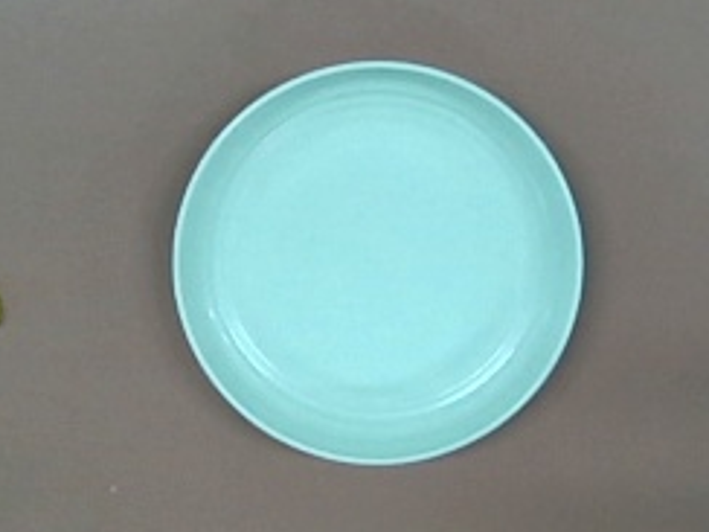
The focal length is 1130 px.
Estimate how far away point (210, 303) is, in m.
0.560
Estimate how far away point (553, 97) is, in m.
0.549
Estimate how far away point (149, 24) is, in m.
0.547
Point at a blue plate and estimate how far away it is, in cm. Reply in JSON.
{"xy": [376, 239], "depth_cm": 56.1}
